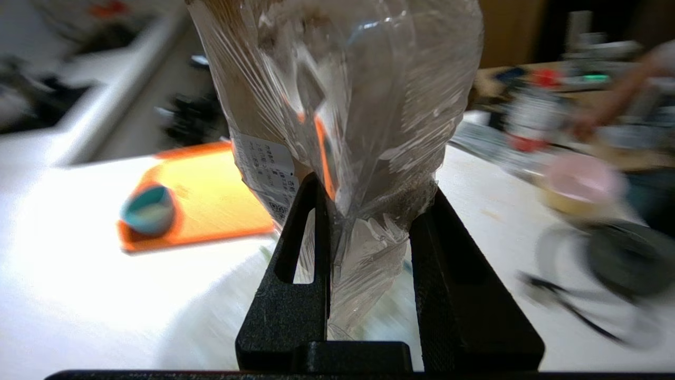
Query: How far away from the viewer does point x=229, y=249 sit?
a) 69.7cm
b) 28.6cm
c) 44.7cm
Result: a
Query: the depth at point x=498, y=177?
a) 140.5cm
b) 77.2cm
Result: b
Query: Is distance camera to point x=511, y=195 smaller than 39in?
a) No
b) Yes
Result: b
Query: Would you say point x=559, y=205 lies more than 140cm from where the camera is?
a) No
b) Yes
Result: a
